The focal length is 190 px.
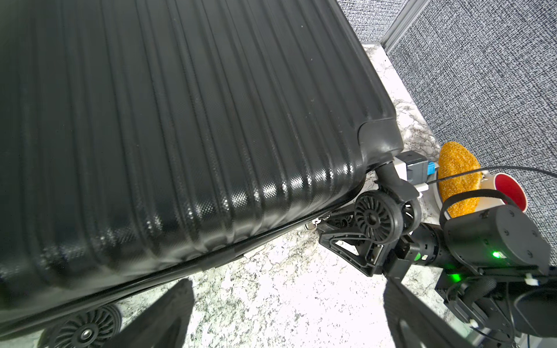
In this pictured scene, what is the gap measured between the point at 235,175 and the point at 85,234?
0.073 m

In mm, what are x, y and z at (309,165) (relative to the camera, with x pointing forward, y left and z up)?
(139, -19, 7)

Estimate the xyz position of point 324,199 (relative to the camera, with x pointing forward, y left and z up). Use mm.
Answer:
(155, -34, -18)

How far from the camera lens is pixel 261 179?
12.1cm

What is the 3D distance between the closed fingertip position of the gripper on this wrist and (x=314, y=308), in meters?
0.264

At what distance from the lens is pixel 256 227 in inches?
5.22

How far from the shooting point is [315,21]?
0.619ft

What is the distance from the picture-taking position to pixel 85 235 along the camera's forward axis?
0.090 metres

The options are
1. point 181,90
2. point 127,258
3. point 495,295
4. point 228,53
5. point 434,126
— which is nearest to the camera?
point 127,258

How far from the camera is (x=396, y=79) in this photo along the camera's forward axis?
56.4 cm

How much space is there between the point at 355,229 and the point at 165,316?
0.192 meters

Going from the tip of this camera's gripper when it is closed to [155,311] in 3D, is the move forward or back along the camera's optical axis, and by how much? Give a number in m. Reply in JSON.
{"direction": "back", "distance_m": 0.020}

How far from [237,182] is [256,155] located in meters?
0.021

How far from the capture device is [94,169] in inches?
3.83

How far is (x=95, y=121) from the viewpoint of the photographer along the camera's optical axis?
104 millimetres

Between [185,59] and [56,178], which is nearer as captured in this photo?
[56,178]

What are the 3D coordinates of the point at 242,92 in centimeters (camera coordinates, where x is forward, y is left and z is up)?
(13.7, 2.8, 5.5)

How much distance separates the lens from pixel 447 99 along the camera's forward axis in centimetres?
54.3

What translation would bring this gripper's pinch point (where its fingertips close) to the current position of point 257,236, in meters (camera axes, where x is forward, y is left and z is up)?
(0.062, 0.020, 0.005)

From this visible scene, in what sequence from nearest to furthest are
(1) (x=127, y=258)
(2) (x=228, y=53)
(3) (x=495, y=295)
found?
(1) (x=127, y=258) < (2) (x=228, y=53) < (3) (x=495, y=295)

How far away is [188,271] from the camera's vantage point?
0.148 metres

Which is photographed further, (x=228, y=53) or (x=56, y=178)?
(x=228, y=53)

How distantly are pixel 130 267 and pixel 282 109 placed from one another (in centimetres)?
12.8

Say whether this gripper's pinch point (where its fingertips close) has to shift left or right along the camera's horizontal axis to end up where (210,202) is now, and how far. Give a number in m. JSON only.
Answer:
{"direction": "left", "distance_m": 0.040}

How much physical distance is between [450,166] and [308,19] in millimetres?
405

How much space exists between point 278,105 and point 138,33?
10.1 cm

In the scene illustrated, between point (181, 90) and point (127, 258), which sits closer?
point (127, 258)
